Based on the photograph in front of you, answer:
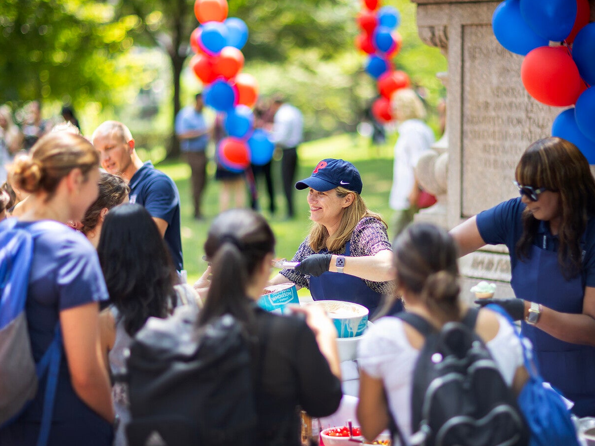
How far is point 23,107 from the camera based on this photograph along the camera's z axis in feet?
65.0

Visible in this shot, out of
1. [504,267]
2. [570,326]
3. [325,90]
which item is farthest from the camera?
[325,90]

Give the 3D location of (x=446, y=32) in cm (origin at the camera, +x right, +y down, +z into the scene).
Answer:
(102, -131, 582)

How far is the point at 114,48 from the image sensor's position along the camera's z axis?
21324mm

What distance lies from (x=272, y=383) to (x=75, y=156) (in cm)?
99

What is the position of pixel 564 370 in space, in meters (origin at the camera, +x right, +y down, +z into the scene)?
(1.09, 0.60, 3.48)

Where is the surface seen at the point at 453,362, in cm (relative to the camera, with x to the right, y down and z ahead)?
(40, 36, 221)

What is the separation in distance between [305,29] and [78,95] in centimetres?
744

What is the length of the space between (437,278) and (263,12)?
76.9 feet

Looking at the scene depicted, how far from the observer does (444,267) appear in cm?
230

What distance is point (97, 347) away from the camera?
2656 mm

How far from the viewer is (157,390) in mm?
2234

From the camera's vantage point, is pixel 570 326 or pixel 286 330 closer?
pixel 286 330

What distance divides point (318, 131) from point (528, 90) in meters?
30.2

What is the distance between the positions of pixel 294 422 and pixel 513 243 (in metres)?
1.61

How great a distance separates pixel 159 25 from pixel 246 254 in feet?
79.4

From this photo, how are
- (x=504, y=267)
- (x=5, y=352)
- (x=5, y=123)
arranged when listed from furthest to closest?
(x=5, y=123), (x=504, y=267), (x=5, y=352)

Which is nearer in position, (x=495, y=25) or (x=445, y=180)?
(x=495, y=25)

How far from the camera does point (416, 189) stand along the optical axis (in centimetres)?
914

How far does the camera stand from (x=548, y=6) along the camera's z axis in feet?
14.1

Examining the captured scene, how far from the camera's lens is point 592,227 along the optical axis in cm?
336

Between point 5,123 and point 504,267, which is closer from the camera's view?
point 504,267

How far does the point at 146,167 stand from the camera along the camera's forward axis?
5033mm
